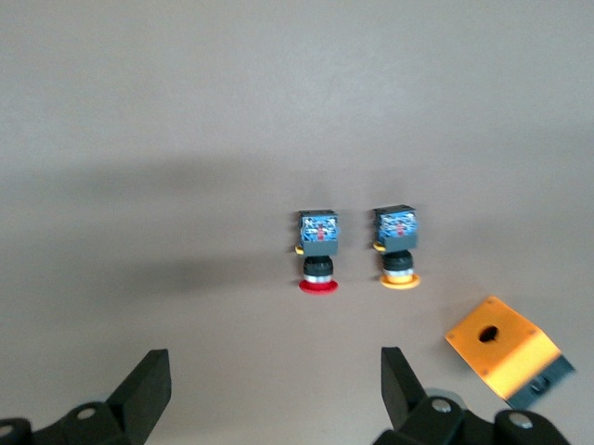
Let me know the depth of the orange cube at (501, 347). 34.3 centimetres.
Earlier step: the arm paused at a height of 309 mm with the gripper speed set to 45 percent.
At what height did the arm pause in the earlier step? 309 mm
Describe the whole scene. Two small parts with blue tops stand out near the middle of a plain grey surface, one with a red ring at its end and the other with a yellow one. A yellow-orange box with a dark round hole lies tilted at the right. Black gripper fingers reach in from the bottom edge, and soft shadows fall across the surface.
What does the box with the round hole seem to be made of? It looks like it is made of hard plastic.
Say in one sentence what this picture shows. A gripper's view of a plain grey surface with two small button-like electrical parts and a yellow-orange box on it.
How far from the camera would you say the yellow-capped button at (396, 246) is? 33.8 centimetres.
